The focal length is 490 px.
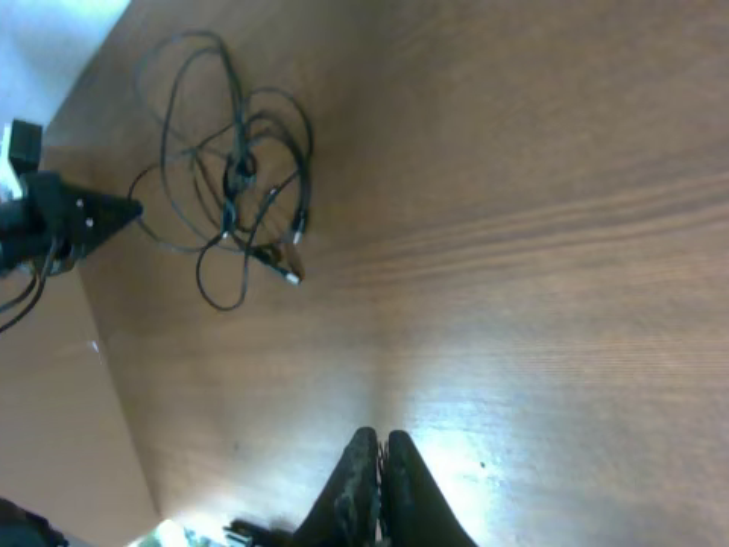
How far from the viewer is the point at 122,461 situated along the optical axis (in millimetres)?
1018

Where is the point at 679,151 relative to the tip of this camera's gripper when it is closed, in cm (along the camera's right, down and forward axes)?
(17.2, -10.3, 17.1)

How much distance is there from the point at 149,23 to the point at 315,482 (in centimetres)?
60.1

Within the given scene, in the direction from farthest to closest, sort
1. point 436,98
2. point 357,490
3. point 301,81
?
point 301,81 > point 436,98 > point 357,490

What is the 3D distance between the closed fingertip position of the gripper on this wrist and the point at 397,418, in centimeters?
39.4

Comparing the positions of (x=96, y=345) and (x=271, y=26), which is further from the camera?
(x=96, y=345)

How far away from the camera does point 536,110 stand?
1.034ft

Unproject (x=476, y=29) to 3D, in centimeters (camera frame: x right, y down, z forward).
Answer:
(7.6, -16.6, 33.1)

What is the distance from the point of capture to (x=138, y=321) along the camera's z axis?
86.0 cm

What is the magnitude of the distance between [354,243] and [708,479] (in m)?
0.316

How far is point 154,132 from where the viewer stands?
2.211ft

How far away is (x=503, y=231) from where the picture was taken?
351 millimetres

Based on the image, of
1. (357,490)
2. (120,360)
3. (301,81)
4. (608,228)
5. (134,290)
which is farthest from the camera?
(120,360)

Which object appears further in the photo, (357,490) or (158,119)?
(158,119)

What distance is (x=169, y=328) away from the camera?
2.569 ft

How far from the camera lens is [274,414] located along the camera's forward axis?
626 mm

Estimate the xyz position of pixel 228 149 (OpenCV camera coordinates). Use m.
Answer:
(-0.153, -0.140, 0.563)

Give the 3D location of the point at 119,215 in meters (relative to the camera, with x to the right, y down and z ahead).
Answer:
(-0.245, -0.059, 0.501)

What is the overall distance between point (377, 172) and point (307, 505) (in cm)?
43.6

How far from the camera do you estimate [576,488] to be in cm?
35.8

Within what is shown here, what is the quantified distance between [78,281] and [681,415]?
1064 millimetres

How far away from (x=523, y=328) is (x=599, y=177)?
0.396 feet

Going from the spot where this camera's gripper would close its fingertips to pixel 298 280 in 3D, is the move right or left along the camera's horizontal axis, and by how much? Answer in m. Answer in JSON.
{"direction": "left", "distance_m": 0.073}

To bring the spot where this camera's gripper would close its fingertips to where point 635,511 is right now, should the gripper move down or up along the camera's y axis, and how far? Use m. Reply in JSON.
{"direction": "down", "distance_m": 0.130}

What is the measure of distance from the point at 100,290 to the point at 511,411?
0.843m

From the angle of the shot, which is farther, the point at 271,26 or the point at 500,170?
the point at 271,26

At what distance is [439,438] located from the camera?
0.441 meters
